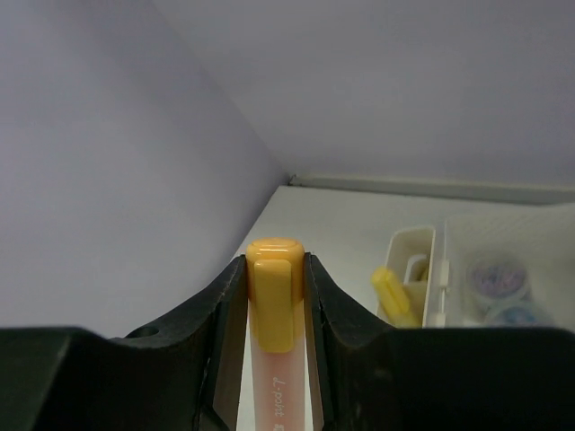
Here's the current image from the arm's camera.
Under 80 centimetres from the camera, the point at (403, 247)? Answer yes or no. yes
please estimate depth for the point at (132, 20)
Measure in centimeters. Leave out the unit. 53.8
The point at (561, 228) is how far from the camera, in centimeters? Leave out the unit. 33.4
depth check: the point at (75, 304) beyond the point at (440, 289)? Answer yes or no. yes
